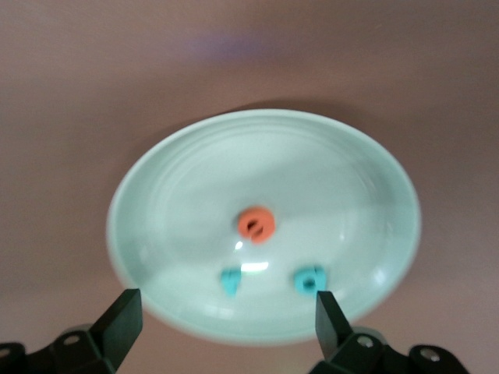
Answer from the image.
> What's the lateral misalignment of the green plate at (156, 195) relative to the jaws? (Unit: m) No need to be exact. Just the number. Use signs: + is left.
+0.05
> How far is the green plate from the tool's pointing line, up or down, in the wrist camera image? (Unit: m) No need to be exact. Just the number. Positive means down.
-0.05
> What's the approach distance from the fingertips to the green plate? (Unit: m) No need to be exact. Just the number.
0.04
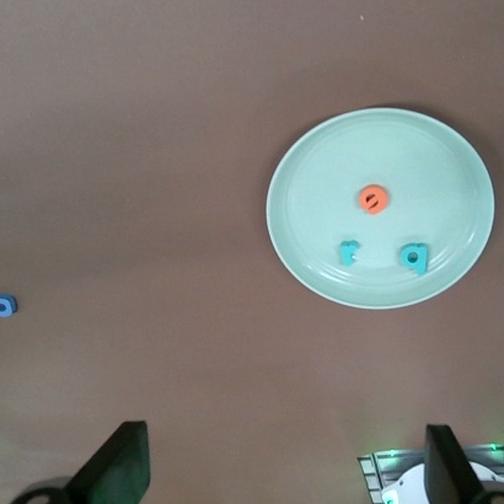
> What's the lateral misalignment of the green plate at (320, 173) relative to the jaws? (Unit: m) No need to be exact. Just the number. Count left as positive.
-0.01
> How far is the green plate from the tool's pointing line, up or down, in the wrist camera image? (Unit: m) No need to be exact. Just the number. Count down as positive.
-0.11
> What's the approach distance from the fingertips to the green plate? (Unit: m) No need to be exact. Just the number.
0.27
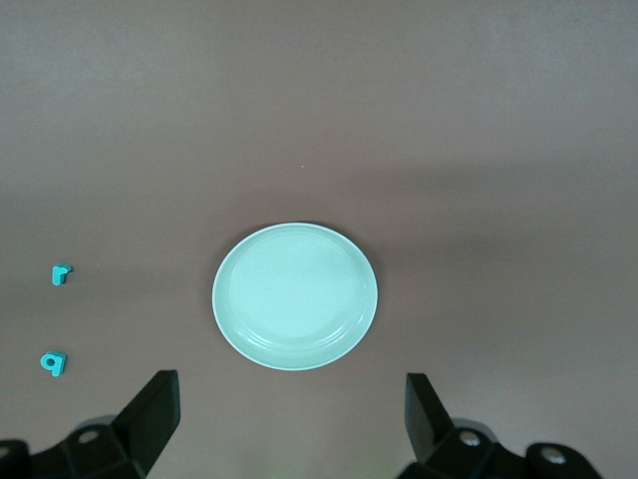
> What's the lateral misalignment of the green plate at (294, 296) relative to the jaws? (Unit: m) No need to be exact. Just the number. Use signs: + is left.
+0.02
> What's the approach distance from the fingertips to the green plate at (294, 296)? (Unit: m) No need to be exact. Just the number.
0.32
